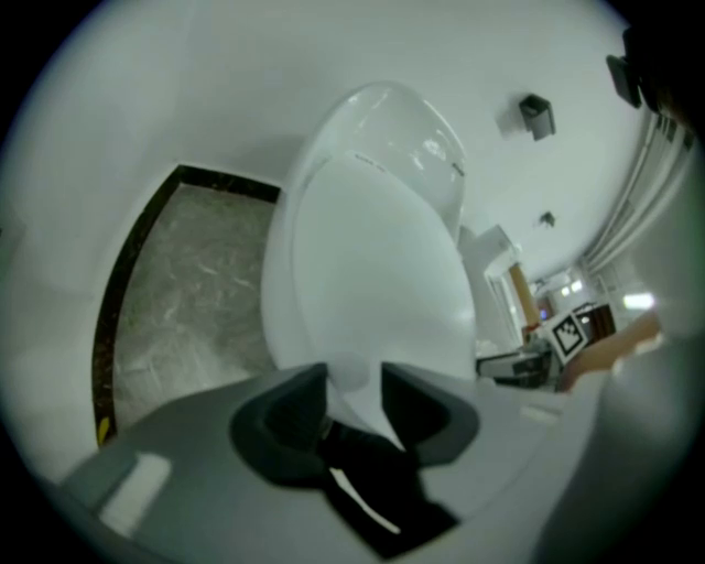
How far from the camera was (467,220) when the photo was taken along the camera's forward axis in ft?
3.062

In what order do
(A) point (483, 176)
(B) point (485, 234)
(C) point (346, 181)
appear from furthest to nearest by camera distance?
1. (B) point (485, 234)
2. (A) point (483, 176)
3. (C) point (346, 181)

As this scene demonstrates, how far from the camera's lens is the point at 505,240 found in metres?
0.710

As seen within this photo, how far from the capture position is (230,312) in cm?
43.6

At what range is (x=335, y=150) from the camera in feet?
0.751

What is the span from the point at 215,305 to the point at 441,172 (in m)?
0.725

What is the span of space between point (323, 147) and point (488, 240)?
101.9cm

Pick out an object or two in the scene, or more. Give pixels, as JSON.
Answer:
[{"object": "dark skirting strip", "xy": [122, 285]}]

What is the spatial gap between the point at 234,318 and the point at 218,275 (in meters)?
0.153

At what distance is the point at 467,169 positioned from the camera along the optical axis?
60.3cm

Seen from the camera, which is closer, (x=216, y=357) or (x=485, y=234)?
(x=216, y=357)

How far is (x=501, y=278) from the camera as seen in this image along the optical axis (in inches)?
30.24

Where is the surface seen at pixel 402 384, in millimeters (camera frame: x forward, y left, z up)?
(72, -25, -51)

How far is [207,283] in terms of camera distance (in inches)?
16.75

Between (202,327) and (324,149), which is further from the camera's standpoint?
(202,327)

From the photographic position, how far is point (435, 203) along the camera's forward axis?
0.388 m

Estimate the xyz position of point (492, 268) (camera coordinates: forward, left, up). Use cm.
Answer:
(81.9, -84.0, 7.8)

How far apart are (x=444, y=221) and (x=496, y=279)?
0.717 m
